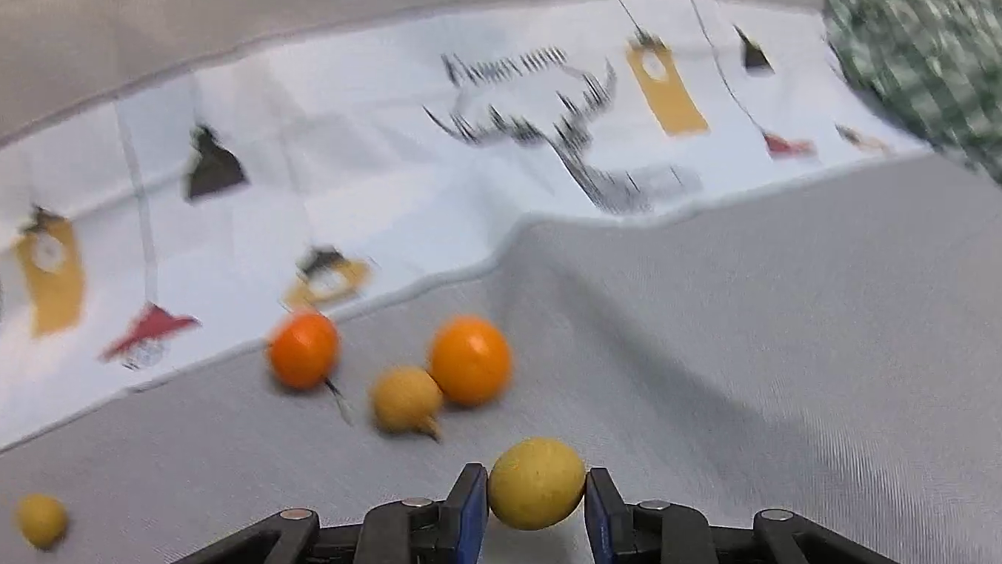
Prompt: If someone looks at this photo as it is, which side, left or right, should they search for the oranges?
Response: left

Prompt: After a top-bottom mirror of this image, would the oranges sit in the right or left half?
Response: left

